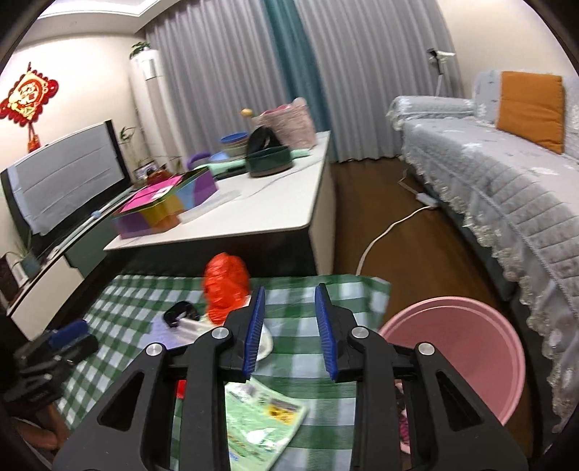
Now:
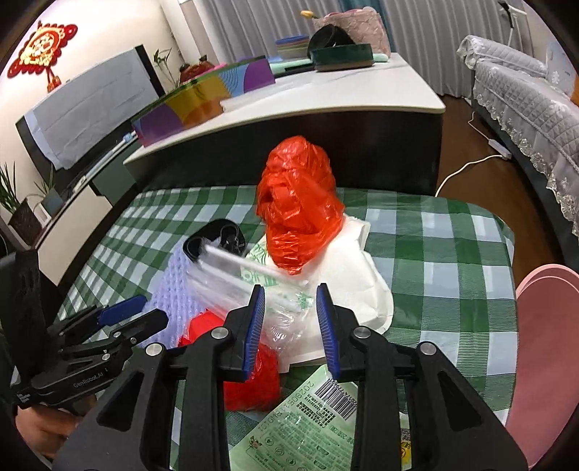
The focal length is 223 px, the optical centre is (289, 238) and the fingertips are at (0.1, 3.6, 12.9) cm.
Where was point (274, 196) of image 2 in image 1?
[210, 290]
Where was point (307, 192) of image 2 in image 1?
[226, 287]
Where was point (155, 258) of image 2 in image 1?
[139, 326]
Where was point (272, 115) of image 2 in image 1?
[210, 236]
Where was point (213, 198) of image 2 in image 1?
[177, 285]
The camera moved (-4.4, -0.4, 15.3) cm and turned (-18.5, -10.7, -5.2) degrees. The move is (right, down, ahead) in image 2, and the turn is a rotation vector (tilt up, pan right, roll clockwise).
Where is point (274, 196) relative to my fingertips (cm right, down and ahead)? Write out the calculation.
Match in image 1: (210, 290)
Lens distortion: too large to triangulate
Estimated depth ≈ 14.8 cm
Right of the camera = (x - centre x) × depth / focal length = (274 - 289) × 14.8 / 223 = -1.0 cm
Down from the camera = (y - centre y) × depth / focal length = (196 - 238) × 14.8 / 223 = -2.8 cm
Offset = (right, down, depth) - fingertips = (-1.0, -2.8, 14.8) - (0.1, 3.6, 12.9) = (-1.1, -6.4, 1.9) cm
Would closing now pinch that exact spot? no
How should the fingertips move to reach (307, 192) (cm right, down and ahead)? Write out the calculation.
Match in image 1: (226, 287)
Lens distortion: too large to triangulate
Estimated depth ≈ 14.6 cm
Right of the camera = (x - centre x) × depth / focal length = (307 - 289) × 14.6 / 223 = 1.2 cm
Down from the camera = (y - centre y) × depth / focal length = (192 - 238) × 14.6 / 223 = -3.0 cm
Offset = (right, down, depth) - fingertips = (1.2, -3.0, 14.6) - (0.1, 3.6, 12.9) = (1.1, -6.6, 1.7) cm
Would closing now pinch that exact spot? no
